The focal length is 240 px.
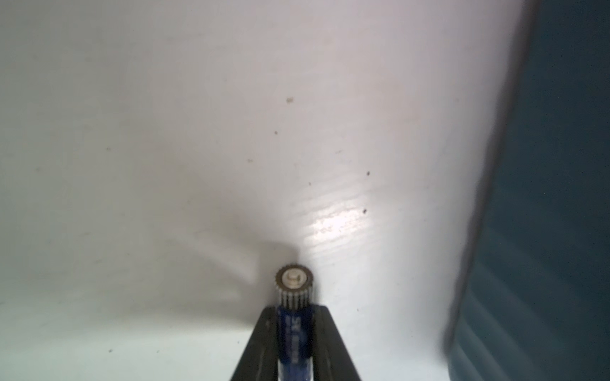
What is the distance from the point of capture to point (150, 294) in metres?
0.08

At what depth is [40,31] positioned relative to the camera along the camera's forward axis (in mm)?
46

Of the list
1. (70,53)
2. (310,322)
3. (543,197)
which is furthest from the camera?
(310,322)

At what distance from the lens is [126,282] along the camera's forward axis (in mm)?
74

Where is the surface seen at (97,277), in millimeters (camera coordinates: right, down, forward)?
(-63, 24, 71)

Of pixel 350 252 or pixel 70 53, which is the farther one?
pixel 350 252

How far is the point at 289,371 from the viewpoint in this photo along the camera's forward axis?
0.10m

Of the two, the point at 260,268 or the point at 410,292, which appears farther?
the point at 410,292

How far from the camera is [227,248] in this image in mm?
77

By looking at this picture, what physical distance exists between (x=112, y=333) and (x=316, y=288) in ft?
0.23

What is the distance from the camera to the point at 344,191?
0.08 m

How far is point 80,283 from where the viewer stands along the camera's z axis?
71mm

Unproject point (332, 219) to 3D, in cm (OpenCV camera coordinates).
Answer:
(0.9, 0.9, 8.2)

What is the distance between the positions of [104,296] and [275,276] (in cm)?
5.3

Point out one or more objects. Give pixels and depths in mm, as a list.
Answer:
- dark blue battery [293, 344]: 93 mm

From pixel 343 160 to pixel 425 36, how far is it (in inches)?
1.45

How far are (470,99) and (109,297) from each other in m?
0.13

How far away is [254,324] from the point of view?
94 mm
